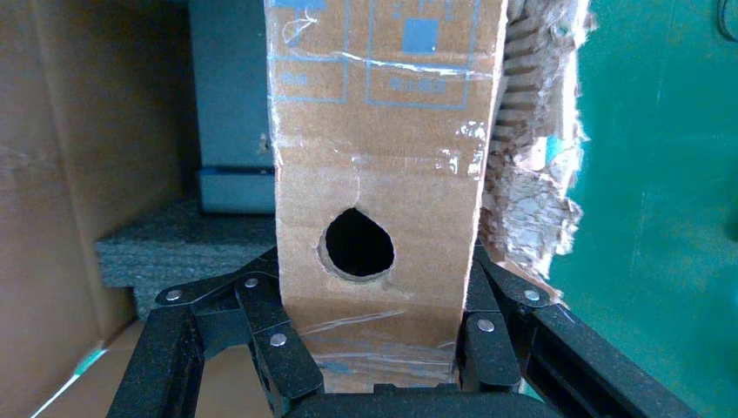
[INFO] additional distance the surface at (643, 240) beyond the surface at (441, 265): 11.6 inches
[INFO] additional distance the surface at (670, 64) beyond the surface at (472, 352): 9.7 inches
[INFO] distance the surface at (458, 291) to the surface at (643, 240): 15.4 inches
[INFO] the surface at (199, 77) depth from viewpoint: 13.1 inches
